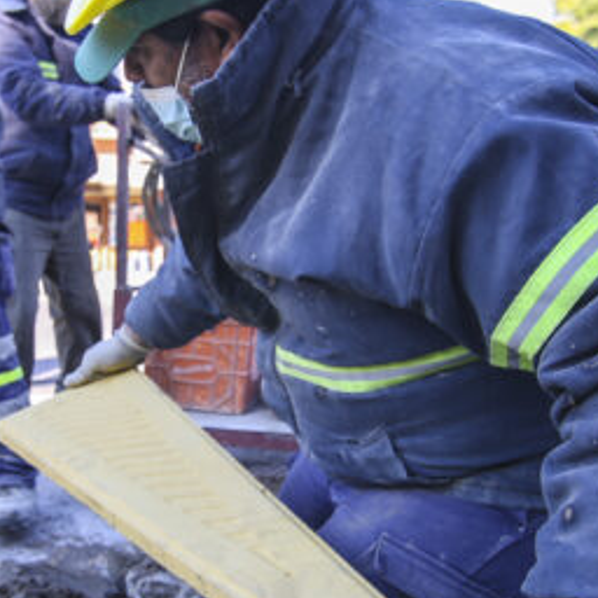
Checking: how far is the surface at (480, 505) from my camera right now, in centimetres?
102.8 centimetres
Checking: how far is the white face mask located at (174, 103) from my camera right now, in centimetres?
109.0 centimetres
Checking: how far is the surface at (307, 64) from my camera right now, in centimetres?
99.0 centimetres
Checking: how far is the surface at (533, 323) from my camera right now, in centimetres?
81.0 centimetres
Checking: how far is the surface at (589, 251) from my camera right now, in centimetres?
77.7 centimetres
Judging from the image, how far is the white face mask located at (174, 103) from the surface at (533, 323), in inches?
19.4 inches
